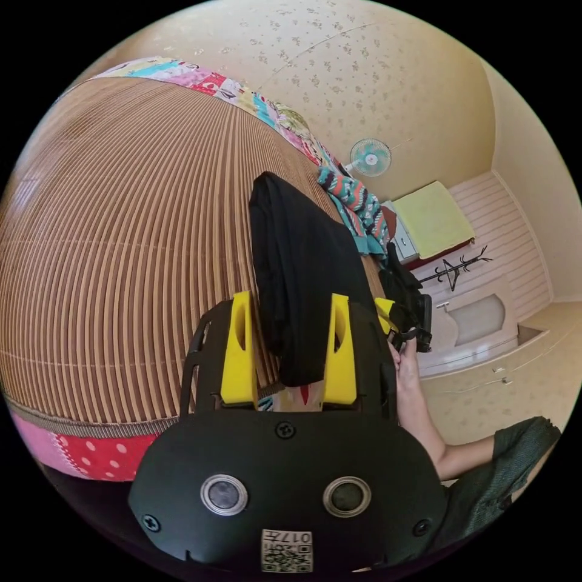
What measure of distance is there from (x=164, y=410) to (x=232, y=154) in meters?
0.410

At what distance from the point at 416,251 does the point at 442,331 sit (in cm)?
121.7

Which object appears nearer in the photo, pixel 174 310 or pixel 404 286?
pixel 174 310

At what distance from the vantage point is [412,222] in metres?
1.842

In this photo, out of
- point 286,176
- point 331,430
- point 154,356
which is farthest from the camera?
point 286,176

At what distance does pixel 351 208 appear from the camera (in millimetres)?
643

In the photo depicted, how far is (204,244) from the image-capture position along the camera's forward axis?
0.537 feet

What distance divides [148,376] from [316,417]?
119 millimetres

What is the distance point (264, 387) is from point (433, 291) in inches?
105.55

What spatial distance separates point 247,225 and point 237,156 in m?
0.203

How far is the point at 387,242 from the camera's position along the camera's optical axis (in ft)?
2.576

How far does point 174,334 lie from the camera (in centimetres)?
11.5

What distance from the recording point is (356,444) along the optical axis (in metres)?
0.041

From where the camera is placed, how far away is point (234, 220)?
0.693 feet

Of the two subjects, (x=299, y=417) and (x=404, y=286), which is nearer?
(x=299, y=417)

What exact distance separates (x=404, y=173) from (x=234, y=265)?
2.476m

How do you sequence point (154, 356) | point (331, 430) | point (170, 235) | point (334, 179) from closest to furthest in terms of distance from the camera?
point (331, 430)
point (154, 356)
point (170, 235)
point (334, 179)

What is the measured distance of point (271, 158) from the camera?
0.377 m

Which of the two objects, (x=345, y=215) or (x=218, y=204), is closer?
(x=218, y=204)

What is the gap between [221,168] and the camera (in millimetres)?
225

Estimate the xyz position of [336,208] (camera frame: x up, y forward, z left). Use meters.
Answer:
(0.360, 0.616, -0.169)

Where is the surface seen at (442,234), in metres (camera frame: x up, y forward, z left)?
(0.829, 1.612, -1.914)

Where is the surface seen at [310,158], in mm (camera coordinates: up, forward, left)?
(730, 715, -86)
